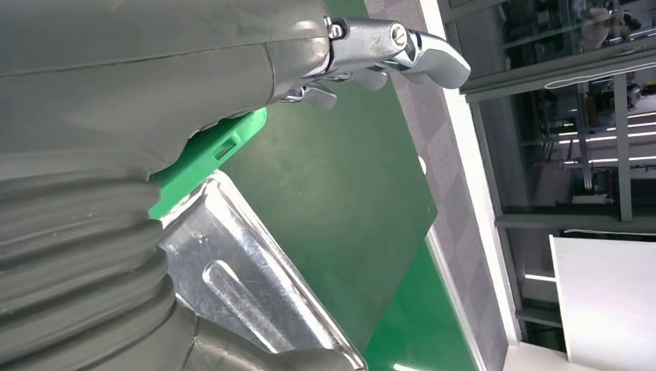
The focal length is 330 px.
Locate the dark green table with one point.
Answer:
(341, 194)

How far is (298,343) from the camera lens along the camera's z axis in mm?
332
